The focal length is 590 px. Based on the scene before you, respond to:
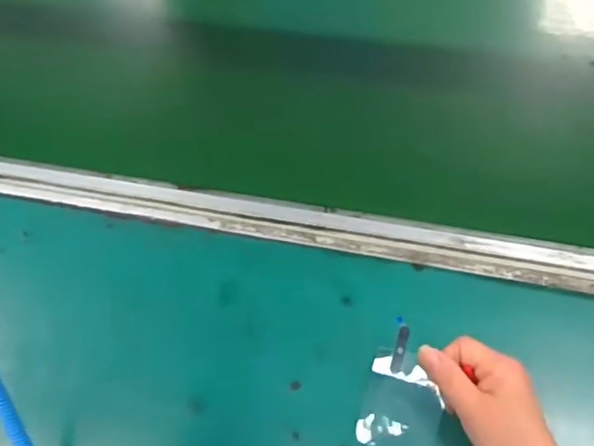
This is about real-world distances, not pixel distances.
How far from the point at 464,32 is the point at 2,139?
80.2 cm

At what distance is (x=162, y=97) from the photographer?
1250 mm

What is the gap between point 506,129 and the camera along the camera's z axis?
0.835m

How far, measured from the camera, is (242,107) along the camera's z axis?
91.1 cm

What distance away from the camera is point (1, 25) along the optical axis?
3.428ft

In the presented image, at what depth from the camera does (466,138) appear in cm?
86.1

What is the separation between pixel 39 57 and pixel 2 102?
10.8 centimetres

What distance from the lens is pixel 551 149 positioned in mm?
810

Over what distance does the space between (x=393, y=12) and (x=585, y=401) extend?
59.6 centimetres

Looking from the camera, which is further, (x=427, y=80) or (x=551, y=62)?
(x=427, y=80)

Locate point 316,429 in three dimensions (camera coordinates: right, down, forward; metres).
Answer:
(0.017, 0.164, 0.472)

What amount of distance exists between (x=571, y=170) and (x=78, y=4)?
91.1cm

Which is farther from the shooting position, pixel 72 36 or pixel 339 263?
pixel 72 36

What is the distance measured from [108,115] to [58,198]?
2.046ft

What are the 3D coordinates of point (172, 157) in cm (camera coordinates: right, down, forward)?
(-26.5, -14.1, 129.5)

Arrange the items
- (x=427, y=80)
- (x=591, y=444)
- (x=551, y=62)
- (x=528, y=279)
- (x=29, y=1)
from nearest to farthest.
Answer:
(x=591, y=444), (x=528, y=279), (x=551, y=62), (x=427, y=80), (x=29, y=1)

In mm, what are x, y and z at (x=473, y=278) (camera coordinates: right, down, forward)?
(158, 49, 512)

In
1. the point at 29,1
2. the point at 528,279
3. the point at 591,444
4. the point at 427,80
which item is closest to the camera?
the point at 591,444

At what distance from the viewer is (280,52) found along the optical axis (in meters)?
0.878

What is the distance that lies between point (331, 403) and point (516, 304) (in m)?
0.179

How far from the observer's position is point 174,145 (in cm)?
129.0

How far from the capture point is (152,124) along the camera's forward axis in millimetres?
1255

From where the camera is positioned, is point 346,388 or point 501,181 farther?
point 501,181
